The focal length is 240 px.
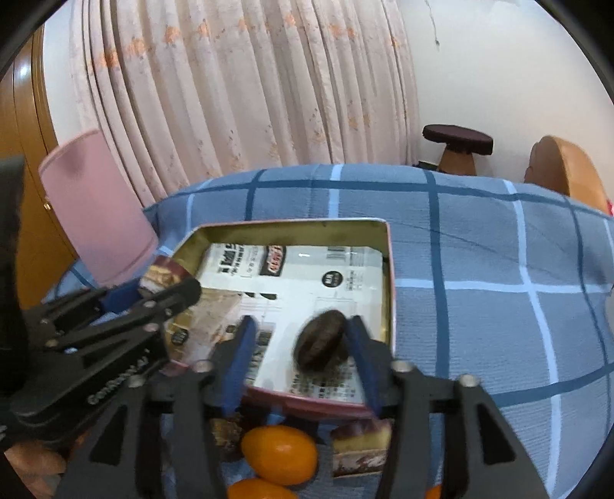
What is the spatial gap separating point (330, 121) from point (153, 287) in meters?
1.361

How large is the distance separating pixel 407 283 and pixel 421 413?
6.15 inches

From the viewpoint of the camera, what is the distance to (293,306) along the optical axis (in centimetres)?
19.3

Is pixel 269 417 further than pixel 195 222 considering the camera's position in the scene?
No

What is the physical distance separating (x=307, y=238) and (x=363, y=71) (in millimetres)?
1709

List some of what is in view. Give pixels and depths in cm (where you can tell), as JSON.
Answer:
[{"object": "tray", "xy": [388, 269]}, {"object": "layered cake slice", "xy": [361, 447], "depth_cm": 8.1}, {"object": "dark brown oval fruit", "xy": [320, 338], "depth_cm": 11.8}]

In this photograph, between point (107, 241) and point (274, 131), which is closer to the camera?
point (107, 241)

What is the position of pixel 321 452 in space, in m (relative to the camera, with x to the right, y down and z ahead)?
(0.013, 0.110, 0.103)

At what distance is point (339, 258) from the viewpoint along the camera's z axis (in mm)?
220

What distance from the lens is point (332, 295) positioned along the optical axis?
7.68 inches

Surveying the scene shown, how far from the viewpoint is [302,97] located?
1.012 metres

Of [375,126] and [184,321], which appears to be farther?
[375,126]

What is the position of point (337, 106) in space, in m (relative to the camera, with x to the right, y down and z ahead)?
(0.227, -0.948, 1.189)

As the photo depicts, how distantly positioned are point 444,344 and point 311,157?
1.286m

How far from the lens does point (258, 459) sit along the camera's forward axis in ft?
0.280

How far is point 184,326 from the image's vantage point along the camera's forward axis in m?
0.195

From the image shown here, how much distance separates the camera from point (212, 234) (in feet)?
0.807

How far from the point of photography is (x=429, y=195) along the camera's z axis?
20.3 centimetres
